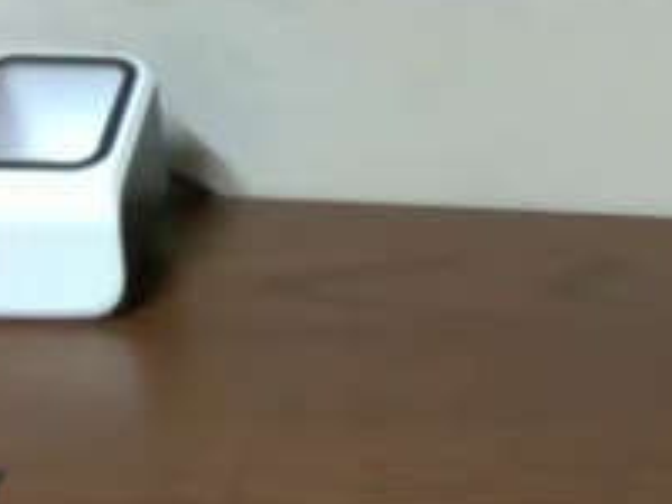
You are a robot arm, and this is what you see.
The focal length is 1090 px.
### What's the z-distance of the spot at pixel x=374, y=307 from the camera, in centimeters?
51.3 cm

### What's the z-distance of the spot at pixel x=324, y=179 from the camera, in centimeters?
61.9 cm

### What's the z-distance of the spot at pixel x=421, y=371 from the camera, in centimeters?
46.1 cm

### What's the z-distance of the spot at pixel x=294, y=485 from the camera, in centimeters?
39.8 cm

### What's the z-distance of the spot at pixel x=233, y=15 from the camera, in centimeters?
59.1 cm

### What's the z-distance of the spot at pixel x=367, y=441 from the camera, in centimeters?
41.8 cm

